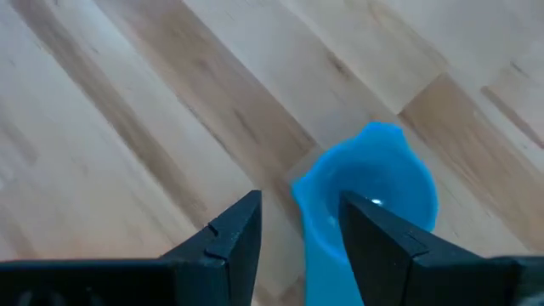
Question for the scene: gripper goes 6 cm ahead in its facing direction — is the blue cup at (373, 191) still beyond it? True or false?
false
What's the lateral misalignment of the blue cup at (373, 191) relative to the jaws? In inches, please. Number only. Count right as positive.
+1.5
